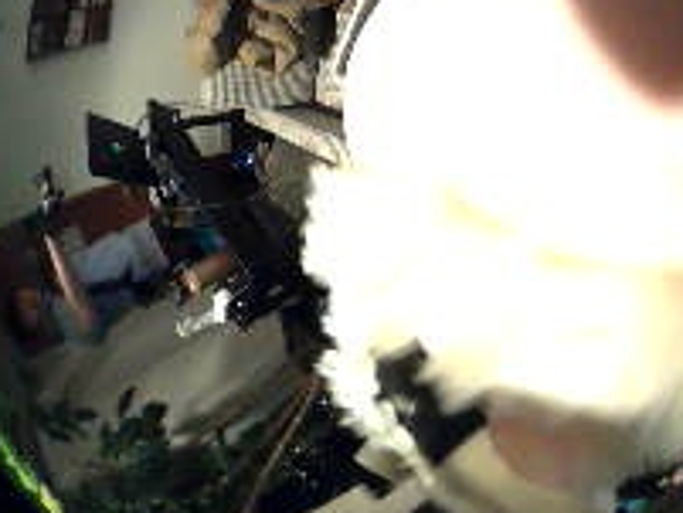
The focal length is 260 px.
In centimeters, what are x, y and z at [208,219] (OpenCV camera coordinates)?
(-39.0, -9.4, 71.9)

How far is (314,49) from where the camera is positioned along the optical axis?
25.80 inches

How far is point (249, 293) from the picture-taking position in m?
0.73

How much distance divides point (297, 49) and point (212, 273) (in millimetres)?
653

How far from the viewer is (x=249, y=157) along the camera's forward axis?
1.37 m

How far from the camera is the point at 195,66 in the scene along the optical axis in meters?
0.53

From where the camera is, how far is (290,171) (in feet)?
3.68

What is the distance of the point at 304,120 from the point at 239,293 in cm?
54.3

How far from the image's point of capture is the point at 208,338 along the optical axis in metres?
2.11

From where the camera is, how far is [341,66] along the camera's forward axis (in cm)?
18.0

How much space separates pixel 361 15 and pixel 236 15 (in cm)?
60.5

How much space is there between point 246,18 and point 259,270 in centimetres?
69.3

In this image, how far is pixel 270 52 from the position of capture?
1.859 feet

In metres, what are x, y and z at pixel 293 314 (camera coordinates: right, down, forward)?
(-0.283, 0.345, 1.553)

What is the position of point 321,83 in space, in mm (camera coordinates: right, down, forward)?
(-90, -586, 756)

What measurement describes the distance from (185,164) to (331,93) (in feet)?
1.84

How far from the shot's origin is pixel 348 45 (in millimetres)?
165
